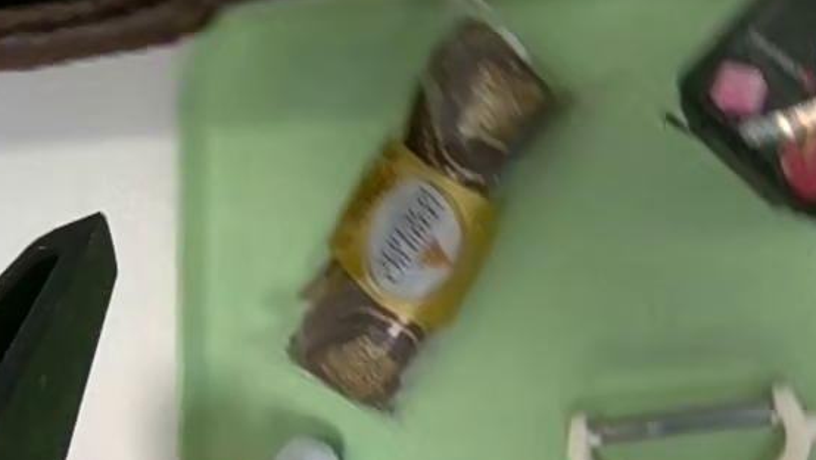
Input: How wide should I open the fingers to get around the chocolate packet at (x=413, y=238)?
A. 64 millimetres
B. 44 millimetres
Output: B.
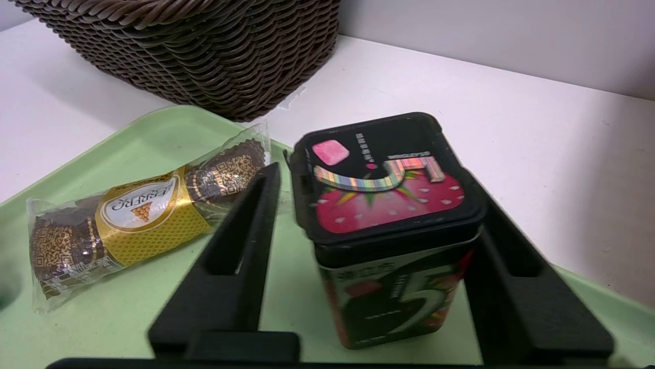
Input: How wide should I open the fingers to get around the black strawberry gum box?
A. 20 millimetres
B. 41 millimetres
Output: B.
